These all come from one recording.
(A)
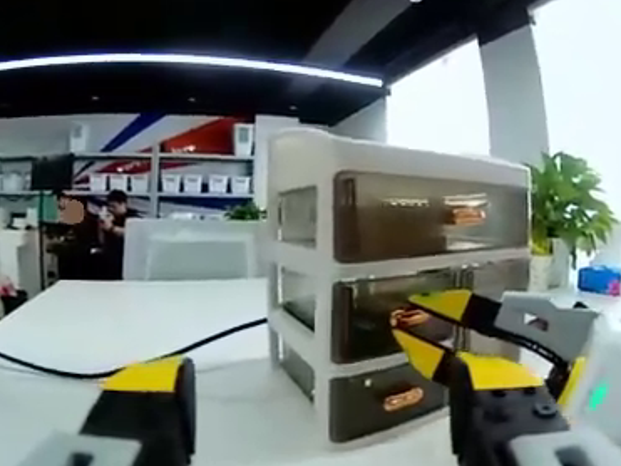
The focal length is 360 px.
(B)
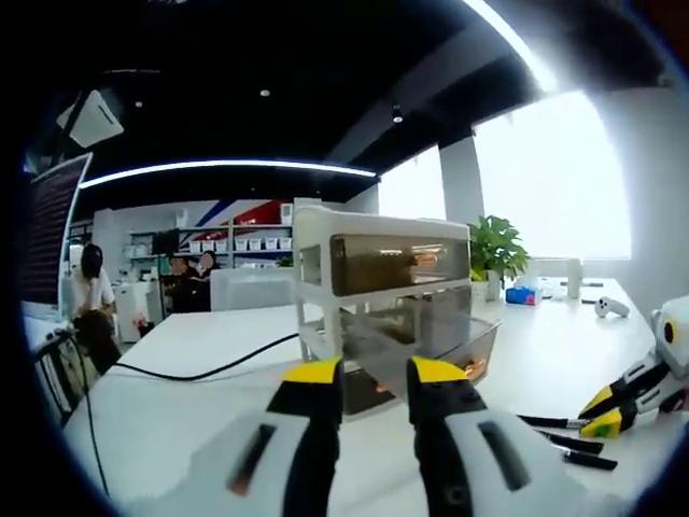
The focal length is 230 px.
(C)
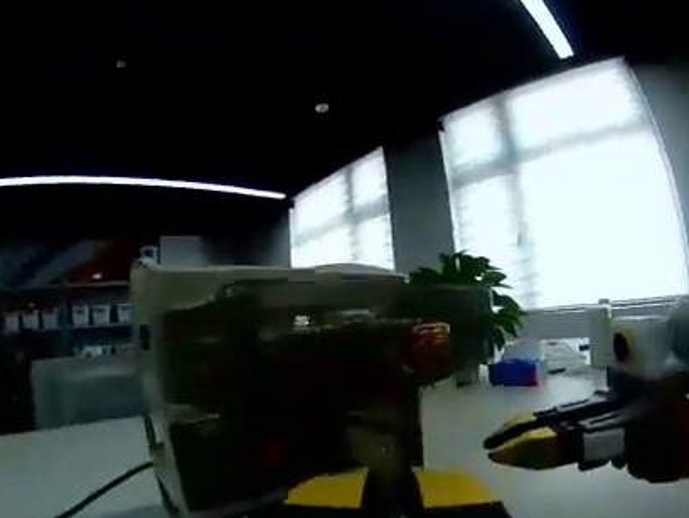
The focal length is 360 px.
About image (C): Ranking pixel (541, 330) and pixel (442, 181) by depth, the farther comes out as pixel (442, 181).
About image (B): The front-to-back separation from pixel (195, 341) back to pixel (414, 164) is 3.0 m.
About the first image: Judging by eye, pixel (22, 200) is 3.8 m from the camera.
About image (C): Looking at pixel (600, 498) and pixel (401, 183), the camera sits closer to pixel (600, 498).
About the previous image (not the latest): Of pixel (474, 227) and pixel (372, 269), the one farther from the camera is pixel (474, 227).
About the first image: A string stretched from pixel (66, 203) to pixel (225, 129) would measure 2.7 m.
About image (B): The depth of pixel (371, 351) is 0.2 m.
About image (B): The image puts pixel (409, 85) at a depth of 1.8 m.
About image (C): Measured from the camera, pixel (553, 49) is 1.8 m away.
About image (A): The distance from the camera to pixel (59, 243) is 3.2 m.
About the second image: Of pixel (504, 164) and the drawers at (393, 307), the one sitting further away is pixel (504, 164).
